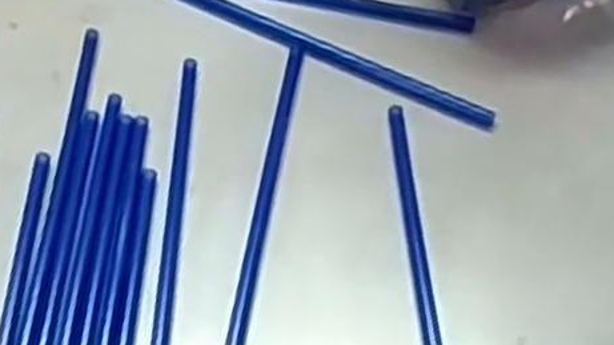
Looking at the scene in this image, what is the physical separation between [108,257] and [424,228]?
0.519 ft

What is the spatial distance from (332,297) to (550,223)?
0.123m

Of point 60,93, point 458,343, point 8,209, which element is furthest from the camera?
point 60,93

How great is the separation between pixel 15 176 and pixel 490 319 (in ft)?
0.840

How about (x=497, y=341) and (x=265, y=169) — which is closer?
(x=497, y=341)

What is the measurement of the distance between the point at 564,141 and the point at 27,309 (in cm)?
29.6

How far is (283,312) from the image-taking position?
0.498m

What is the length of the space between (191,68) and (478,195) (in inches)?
7.14

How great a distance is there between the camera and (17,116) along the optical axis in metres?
0.581

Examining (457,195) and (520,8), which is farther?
(520,8)

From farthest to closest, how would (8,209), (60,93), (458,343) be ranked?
1. (60,93)
2. (8,209)
3. (458,343)

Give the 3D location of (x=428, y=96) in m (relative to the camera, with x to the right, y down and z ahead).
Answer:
(0.067, -0.042, 0.589)

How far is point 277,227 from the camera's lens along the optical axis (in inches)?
20.90

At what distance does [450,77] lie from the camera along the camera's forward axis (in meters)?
0.601

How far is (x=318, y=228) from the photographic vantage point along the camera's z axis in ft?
1.739

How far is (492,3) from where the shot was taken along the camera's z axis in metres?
0.643

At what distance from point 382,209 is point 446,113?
76 millimetres

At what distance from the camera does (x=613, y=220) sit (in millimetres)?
544

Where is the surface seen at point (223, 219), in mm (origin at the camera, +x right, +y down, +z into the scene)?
(-43, 24, 533)

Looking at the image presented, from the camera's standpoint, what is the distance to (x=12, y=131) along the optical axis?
57.4cm

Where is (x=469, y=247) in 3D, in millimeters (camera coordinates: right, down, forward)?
(81, 37, 527)

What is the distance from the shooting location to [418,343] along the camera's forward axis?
1.580 feet

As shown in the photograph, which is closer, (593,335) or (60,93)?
(593,335)
